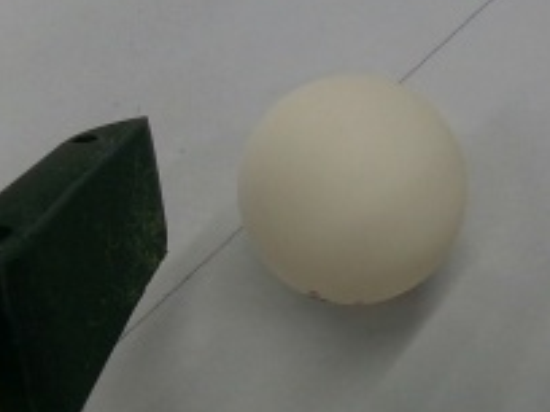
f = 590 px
| range to point x=128, y=173 (inches) | 3.5 |
| measured depth of the white ball seen at x=351, y=189 (inches) | 3.3 |
| d(point x=252, y=364, the white ball seen at x=351, y=189) (inches) | 1.7 |
